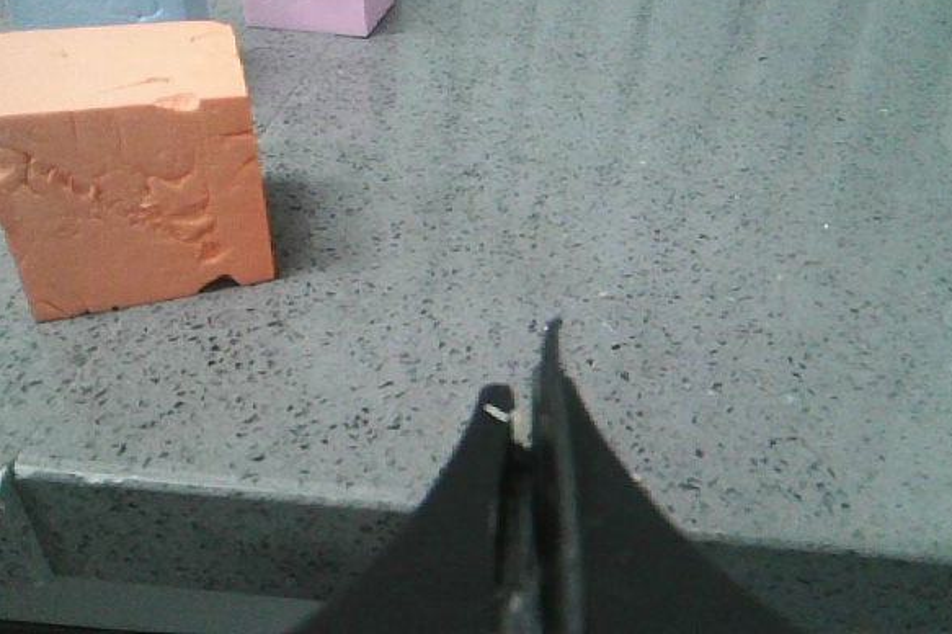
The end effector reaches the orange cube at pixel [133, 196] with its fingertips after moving 10.2 centimetres to the left, 0.4 centimetres up and 9.8 centimetres forward.
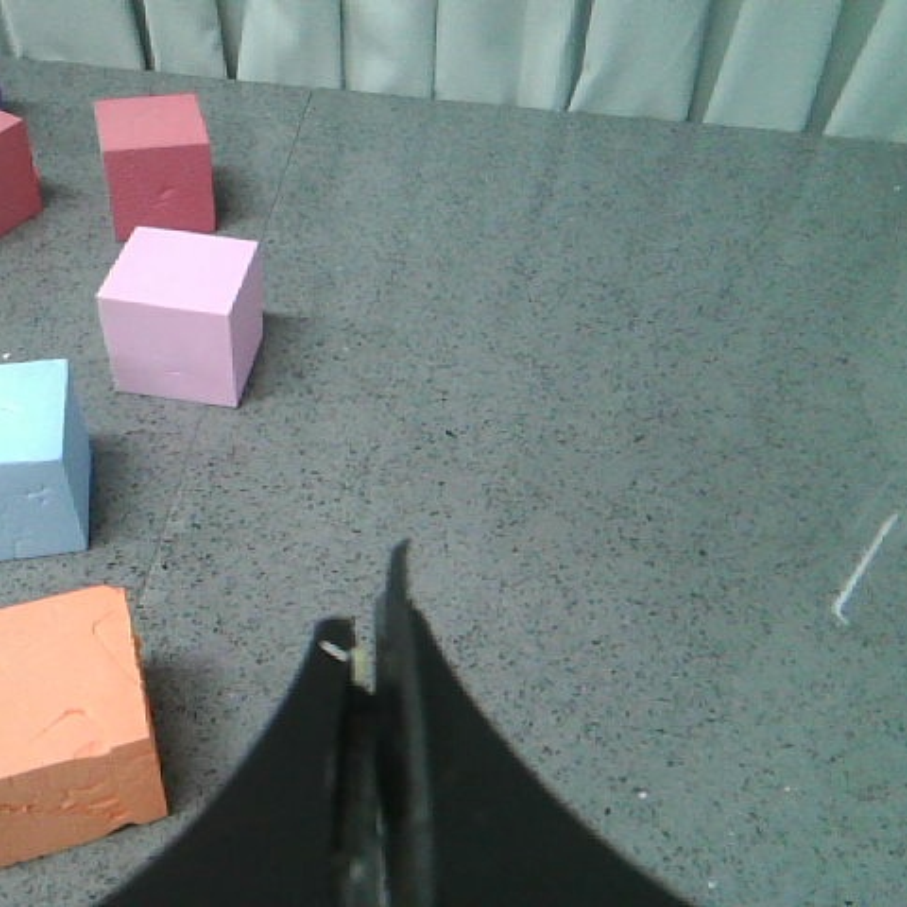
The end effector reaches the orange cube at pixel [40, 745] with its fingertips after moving 9.7 centimetres to the left, 11.3 centimetres down and 12.8 centimetres forward.
